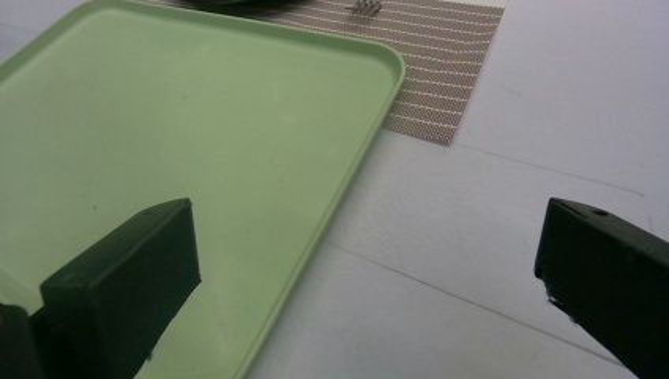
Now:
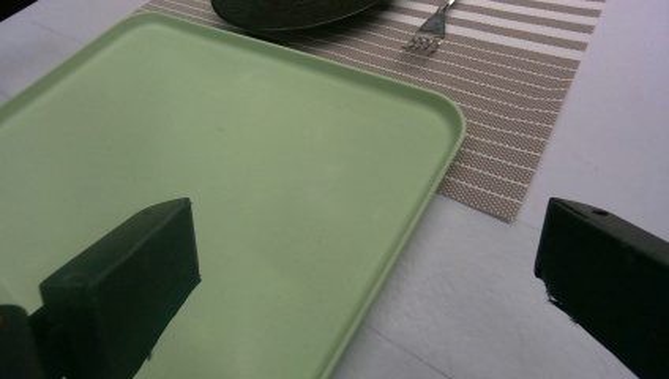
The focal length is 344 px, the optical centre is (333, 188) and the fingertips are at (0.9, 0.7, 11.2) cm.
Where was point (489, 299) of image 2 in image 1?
[433, 208]
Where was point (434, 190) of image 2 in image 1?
[379, 123]
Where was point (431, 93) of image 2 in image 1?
[375, 45]
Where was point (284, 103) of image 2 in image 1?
[243, 68]
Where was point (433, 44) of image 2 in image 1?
[376, 5]
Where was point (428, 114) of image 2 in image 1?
[372, 63]
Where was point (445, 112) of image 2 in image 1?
[388, 60]
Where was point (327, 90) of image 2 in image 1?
[281, 53]
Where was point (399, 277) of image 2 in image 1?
[355, 200]
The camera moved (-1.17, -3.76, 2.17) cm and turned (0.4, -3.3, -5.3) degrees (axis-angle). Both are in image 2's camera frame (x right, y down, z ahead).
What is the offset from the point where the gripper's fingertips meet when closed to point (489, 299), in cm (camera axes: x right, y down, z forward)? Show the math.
Same point in image 1: (433, 208)
Lens distortion: small
Corrected for the turn = (433, 208) rotated by (-0.4, 3.3, 5.3) degrees = (452, 221)
Shift in y = 221 - 299 = -78 px
Pixels from centre = 221 - 188 = 33 px
Depth = (focal length * move down - pixels from centre * move ahead) / shift = (344 * (-3.76) - 33 * 2.17) / (-78) = (-1293.44 - 71.61) / (-78) = -1365.05 / (-78) = 17.5 cm
Right of the camera = (x - centre x) * depth / focal length = (489 - 333) * 17.5 / 344 = 7.9 cm
Down from the camera = (y - centre y) * depth / focal length = (299 - 188) * 17.5 / 344 = 5.6 cm
Offset = (right, down, depth) - fingertips = (7.9, 5.6, 17.5) - (0.9, 0.7, 11.2) = (7.0, 4.9, 6.3) cm
If I closed now, would that point be between the fingertips? no
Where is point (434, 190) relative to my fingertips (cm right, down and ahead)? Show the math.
Same point in image 1: (379, 123)
Lens distortion: small
Corrected for the turn = (379, 123) rotated by (-0.4, 3.3, 5.3) degrees = (405, 130)
Shift in y = 130 - 190 = -60 px
Pixels from centre = 130 - 188 = -58 px
Depth = (focal length * move down - pixels from centre * move ahead) / shift = (344 * (-3.76) - (-58) * 2.17) / (-60) = (-1293.44 - (-125.86)) / (-60) = -1167.58 / (-60) = 19.5 cm
Right of the camera = (x - centre x) * depth / focal length = (434 - 333) * 19.5 / 344 = 5.7 cm
Down from the camera = (y - centre y) * depth / focal length = (190 - 188) * 19.5 / 344 = 0.1 cm
Offset = (right, down, depth) - fingertips = (5.7, 0.1, 19.5) - (0.9, 0.7, 11.2) = (4.8, -0.6, 8.3) cm
If I closed now, would that point be between the fingertips? no
